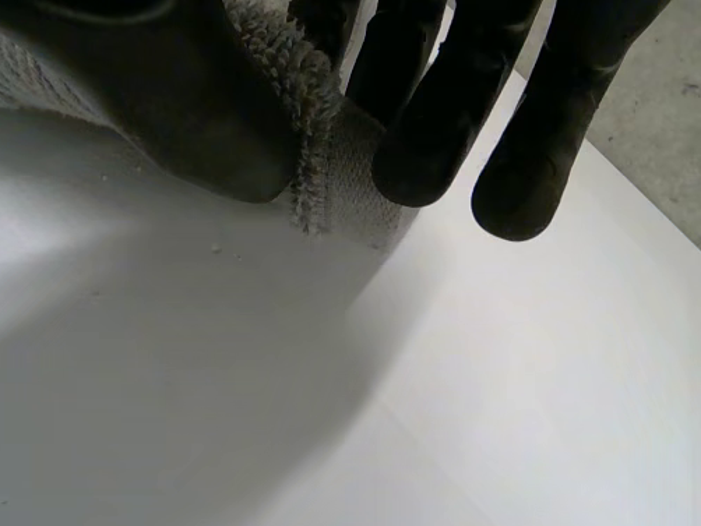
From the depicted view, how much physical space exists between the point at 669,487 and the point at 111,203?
10.86 inches

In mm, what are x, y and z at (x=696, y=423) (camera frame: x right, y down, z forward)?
(202, 94, 327)

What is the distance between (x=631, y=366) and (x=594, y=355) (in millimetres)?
39

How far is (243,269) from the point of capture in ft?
0.592

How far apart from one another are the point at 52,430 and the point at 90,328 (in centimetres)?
2.7

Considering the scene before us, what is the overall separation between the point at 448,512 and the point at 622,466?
11.9 cm

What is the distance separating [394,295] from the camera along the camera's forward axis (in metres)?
0.223

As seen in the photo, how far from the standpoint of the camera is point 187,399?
14.5 centimetres

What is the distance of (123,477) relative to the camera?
12.6 cm

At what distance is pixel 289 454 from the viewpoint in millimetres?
154

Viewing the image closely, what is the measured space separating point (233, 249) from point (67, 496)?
0.088 m

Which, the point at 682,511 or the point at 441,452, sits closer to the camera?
the point at 441,452

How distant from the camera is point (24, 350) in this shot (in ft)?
0.419

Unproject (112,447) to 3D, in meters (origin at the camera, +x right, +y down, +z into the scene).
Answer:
(-0.055, 0.043, 0.128)

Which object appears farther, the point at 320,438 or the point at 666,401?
the point at 666,401

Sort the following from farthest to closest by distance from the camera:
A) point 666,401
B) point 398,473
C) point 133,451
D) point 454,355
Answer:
point 666,401 → point 454,355 → point 398,473 → point 133,451

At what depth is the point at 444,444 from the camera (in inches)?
7.54

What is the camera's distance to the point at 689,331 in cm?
41.6

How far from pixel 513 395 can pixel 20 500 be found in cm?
18.0

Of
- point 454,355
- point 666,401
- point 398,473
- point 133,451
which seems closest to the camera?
point 133,451

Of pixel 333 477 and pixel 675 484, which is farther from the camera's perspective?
pixel 675 484

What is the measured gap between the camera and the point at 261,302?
0.584ft

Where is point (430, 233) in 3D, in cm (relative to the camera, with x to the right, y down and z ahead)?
(3.8, -1.4, 26.4)
